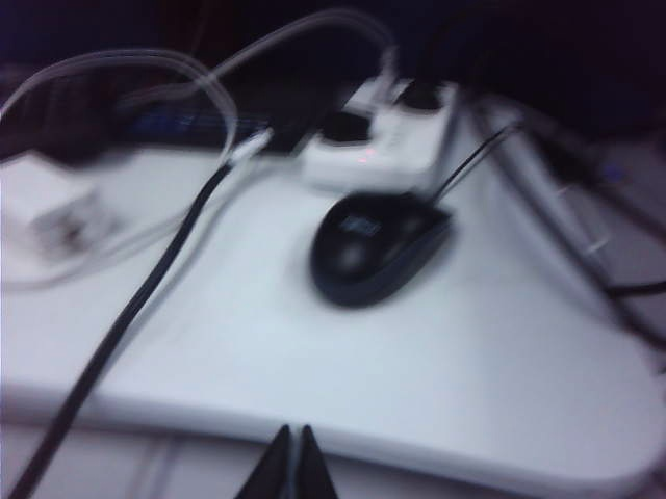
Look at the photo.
- If I'm looking through this camera, how far away is the spot at (270, 387), in cm? Number only.
= 20.9
- The spot at (269, 239) is how far from the camera, in cm? Number only.
= 30.2
- How far does the camera sit from the spot at (342, 124), in cm? Number only.
= 35.2
